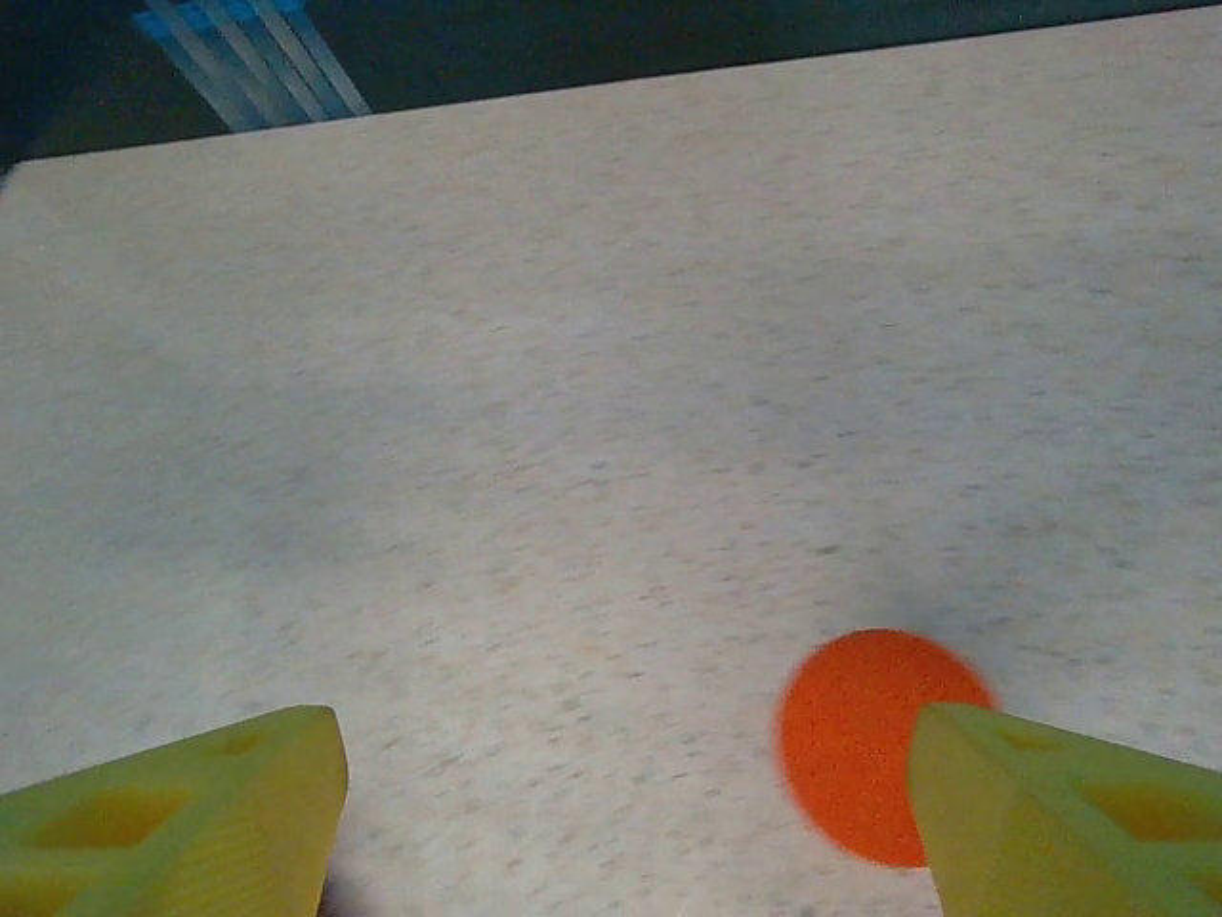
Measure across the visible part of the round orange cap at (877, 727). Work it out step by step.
True size ~ 4.9 cm
Edge pixels: (828, 837), (919, 635)
Size in pixels = sqrt((919 - 828)**2 + (837 - 635)**2) = 222 px
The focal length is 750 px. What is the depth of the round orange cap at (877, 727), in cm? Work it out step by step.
Distance = focal length * true size / size in pixels = 750 * 4.9 / 222 = 16.6 cm
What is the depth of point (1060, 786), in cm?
6.8
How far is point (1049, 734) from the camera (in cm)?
7.9
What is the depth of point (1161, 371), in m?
0.288
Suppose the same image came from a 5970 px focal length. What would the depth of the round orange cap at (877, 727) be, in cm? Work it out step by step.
Distance = focal length * true size / size in pixels = 5970 * 4.9 / 222 = 131.8 cm
